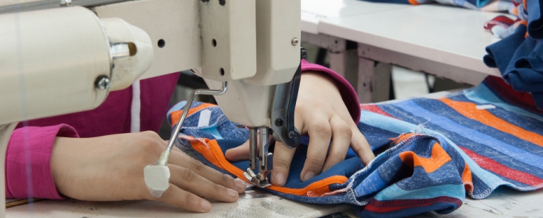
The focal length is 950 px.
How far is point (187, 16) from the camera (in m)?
0.852
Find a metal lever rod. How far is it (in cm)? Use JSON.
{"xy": [184, 116], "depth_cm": 84.7}
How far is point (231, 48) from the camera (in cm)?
83.9
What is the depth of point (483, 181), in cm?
95.3
